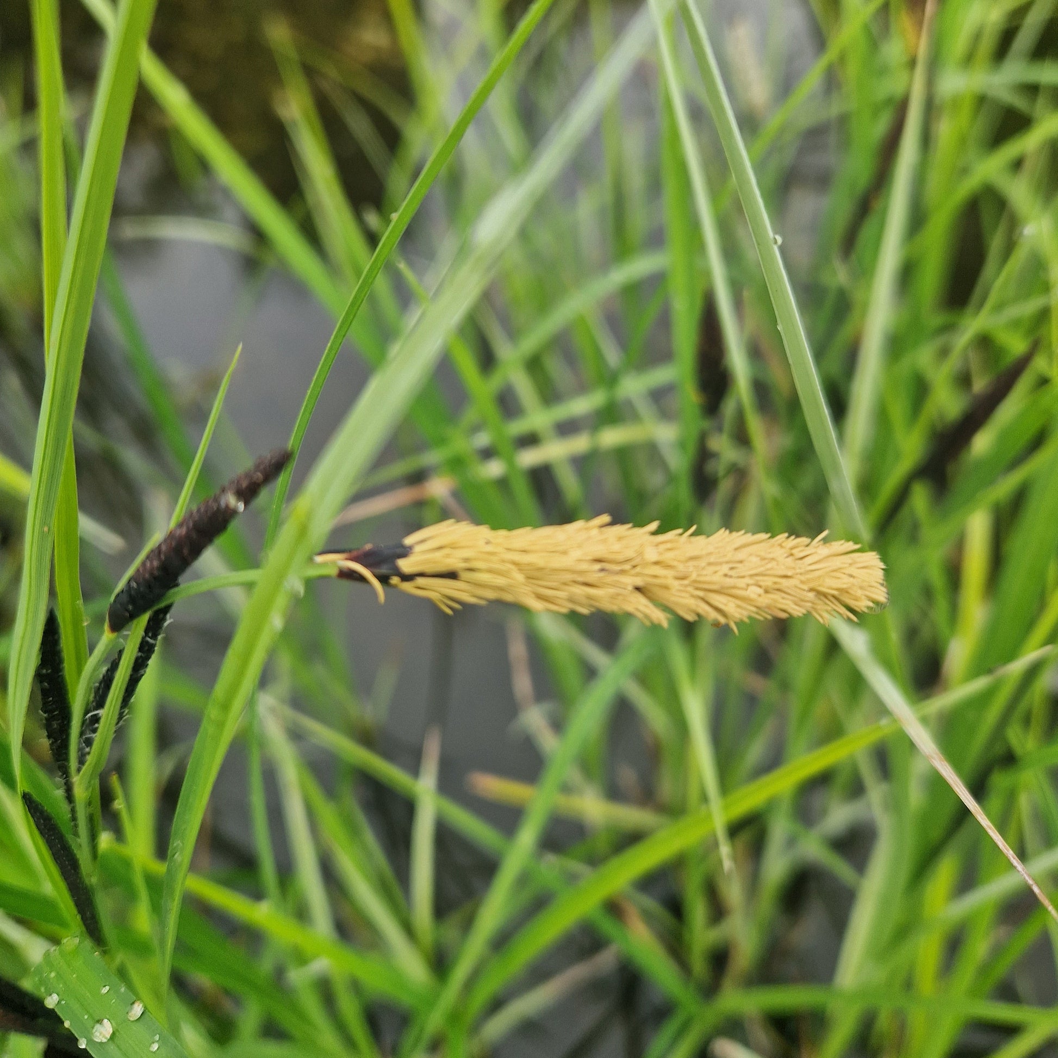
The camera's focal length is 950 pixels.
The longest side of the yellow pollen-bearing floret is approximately 4.0 centimetres.
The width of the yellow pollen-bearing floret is 0.6 centimetres.
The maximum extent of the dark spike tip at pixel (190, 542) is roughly 1.9 centimetres.
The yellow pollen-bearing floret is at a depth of 6.6 centimetres.
